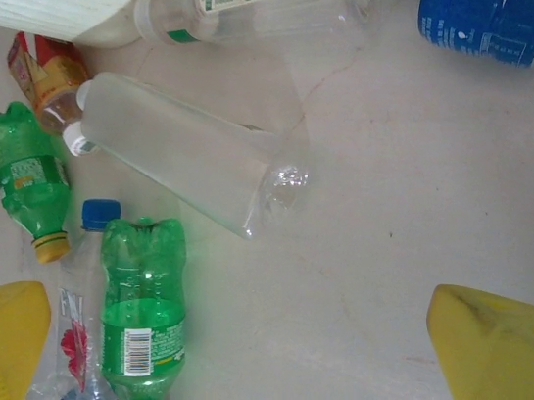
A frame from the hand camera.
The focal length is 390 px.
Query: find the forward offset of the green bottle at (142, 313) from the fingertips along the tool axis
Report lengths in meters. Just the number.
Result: 0.115
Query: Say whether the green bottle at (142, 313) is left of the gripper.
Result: Yes.
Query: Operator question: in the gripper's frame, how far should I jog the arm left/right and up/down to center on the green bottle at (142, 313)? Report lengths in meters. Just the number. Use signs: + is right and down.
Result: -0.063, 0.131
